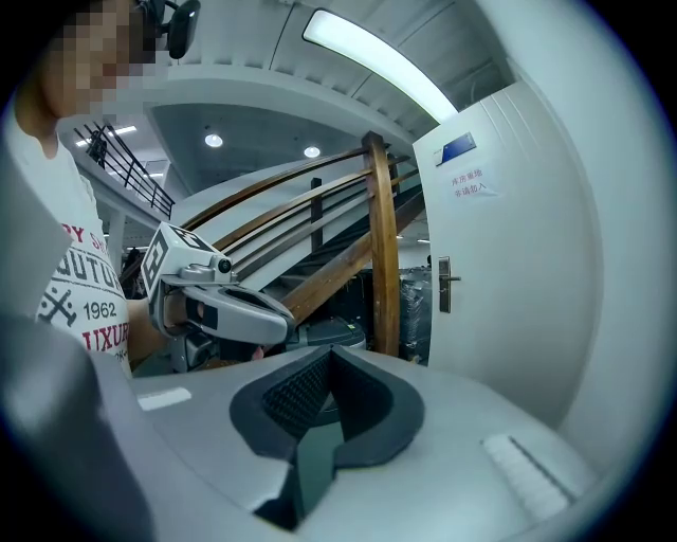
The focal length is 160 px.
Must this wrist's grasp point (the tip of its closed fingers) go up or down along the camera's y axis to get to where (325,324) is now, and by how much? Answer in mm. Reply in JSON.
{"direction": "down", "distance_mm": 383}

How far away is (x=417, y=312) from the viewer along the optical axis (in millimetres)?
1529

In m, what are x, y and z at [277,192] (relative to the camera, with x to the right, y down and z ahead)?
(-0.927, -1.206, 2.299)

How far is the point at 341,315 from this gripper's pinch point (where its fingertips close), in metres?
1.601

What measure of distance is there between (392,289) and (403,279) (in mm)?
415

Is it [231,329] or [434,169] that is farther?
[434,169]

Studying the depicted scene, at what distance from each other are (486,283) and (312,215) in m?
2.353

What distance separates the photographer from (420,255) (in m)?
3.643

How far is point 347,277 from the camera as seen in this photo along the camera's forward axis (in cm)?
118.8

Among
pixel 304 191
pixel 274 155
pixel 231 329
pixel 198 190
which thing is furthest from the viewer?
pixel 304 191

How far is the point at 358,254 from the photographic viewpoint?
1233 mm

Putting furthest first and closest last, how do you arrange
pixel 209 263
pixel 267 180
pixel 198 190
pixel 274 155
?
pixel 274 155 → pixel 198 190 → pixel 267 180 → pixel 209 263

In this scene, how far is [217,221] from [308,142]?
5.666 feet

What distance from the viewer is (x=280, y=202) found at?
2.320 meters

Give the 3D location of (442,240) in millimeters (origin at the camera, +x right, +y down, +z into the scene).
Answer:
(649, -170, 868)

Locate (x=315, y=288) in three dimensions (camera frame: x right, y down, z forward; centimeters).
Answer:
(-14.1, 13.4, 107.3)

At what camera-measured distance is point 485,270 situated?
2.134 feet

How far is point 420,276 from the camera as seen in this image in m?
1.561

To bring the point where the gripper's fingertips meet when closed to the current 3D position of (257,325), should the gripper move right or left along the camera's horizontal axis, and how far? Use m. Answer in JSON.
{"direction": "left", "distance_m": 0.059}

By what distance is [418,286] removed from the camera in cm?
153.9

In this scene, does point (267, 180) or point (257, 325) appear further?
point (267, 180)

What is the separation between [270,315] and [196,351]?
0.089 metres

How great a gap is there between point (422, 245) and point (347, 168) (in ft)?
8.335

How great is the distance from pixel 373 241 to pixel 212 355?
125.3 cm

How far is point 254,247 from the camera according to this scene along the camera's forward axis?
6.875 feet

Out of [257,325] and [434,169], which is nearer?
[257,325]

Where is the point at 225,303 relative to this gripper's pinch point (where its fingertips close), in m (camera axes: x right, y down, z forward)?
(-0.090, -0.023, 0.016)
